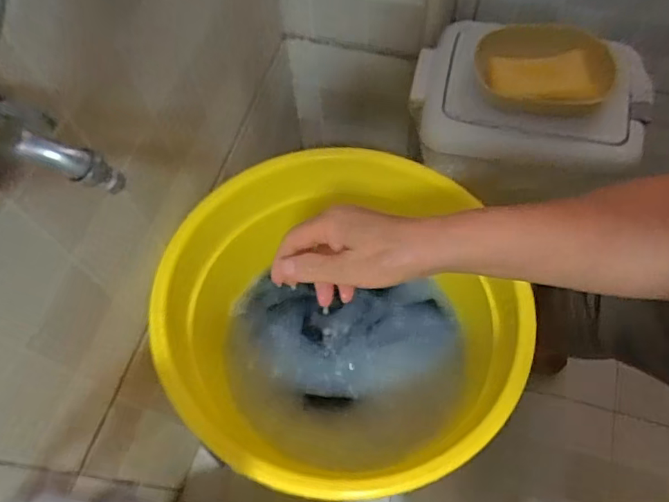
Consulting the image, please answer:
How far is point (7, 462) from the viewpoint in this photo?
1.197 ft

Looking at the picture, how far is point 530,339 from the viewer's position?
1.379 ft

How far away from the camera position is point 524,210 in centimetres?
34.2

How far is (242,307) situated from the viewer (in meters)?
0.652

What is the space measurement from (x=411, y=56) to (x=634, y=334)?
447 millimetres

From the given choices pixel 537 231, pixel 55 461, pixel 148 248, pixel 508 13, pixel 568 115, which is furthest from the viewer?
pixel 508 13

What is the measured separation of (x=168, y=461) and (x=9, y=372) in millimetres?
401

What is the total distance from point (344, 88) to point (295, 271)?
18.85 inches

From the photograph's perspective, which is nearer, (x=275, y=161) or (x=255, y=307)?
(x=275, y=161)

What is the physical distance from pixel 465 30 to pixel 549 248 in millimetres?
399

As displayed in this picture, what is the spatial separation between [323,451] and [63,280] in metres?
0.325

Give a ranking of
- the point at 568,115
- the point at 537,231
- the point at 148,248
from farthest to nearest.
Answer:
1. the point at 568,115
2. the point at 148,248
3. the point at 537,231

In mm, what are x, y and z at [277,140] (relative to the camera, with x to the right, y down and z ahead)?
(-96, -185, 880)

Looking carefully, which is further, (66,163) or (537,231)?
(537,231)

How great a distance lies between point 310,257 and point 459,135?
0.949 feet

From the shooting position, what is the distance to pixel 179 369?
46.7 cm

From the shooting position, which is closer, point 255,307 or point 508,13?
point 255,307

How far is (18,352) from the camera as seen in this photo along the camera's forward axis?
35.4 centimetres

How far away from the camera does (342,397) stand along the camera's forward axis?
58.6 cm

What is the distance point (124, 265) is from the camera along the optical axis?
0.462 metres

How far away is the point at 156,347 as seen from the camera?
1.522ft

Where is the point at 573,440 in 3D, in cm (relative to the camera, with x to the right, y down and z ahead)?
(36.3, 28.7, 72.3)

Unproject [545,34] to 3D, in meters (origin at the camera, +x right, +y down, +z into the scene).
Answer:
(0.237, -0.239, 0.577)
